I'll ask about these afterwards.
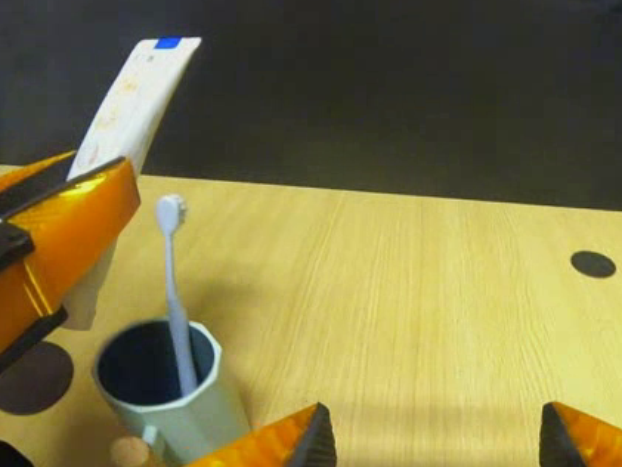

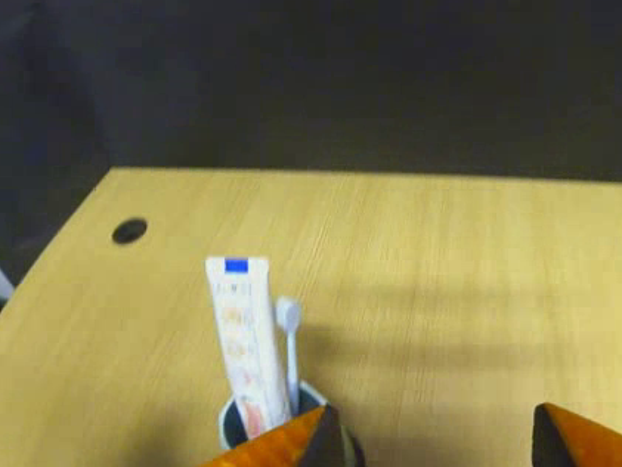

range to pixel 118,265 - 54.8 cm
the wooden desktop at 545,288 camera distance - 40.6 cm
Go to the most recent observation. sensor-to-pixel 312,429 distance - 13.6 cm
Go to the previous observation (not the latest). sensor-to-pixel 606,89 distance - 42.7 cm
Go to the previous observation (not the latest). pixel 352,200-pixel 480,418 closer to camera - pixel 480,418
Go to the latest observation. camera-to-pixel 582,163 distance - 47.5 cm
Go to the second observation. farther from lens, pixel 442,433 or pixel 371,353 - pixel 371,353
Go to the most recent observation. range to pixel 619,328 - 35.2 cm
